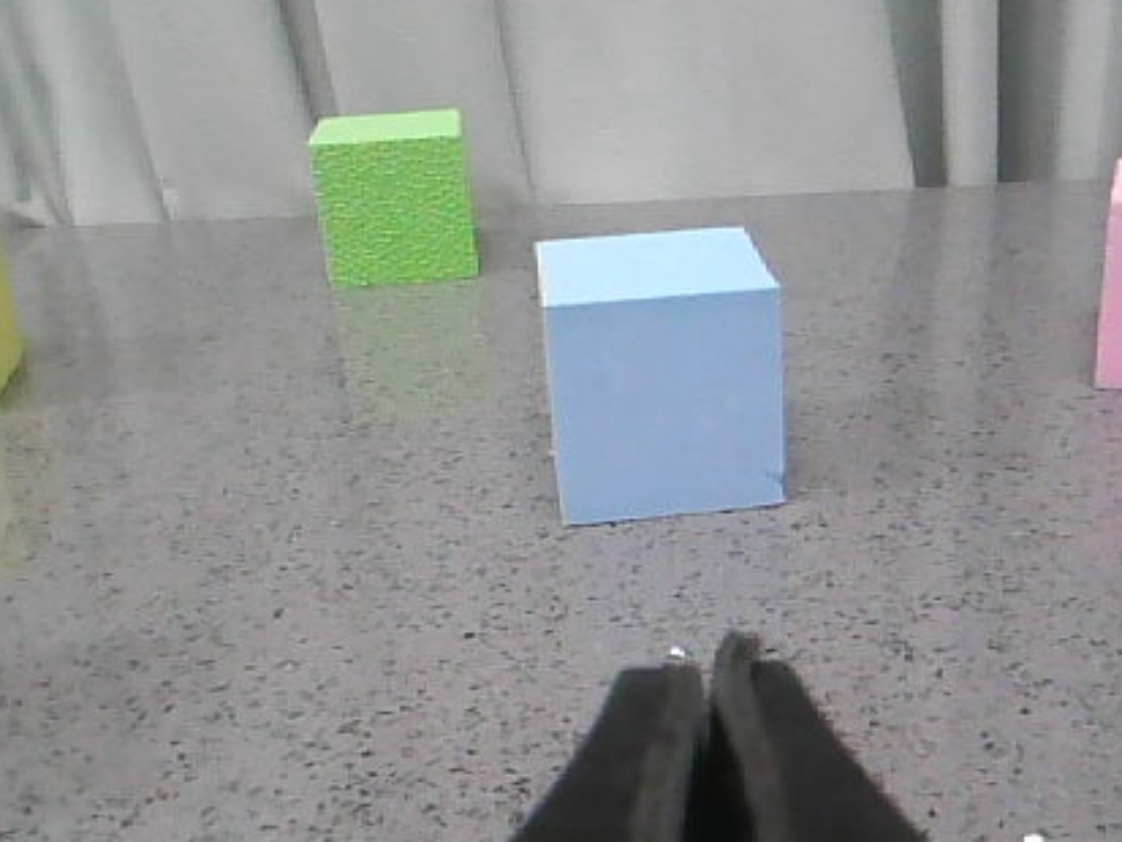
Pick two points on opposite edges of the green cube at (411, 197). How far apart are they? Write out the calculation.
Physical size ≈ 6.2 cm
Edges: (317, 207), (471, 191)
Size in pixels = √((471 - 317)² + (207 - 191)²) = 155 px
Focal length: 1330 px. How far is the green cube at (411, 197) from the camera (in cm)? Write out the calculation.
Distance from the camera = focal length · physical size / size in pixels = 1330 · 6.2 / 155 = 53.2 cm
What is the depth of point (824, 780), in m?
0.094
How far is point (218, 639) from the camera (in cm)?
30.4
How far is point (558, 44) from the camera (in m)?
0.663
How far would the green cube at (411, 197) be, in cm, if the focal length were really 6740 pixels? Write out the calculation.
Distance from the camera = focal length · physical size / size in pixels = 6740 · 6.2 / 155 = 269.6 cm
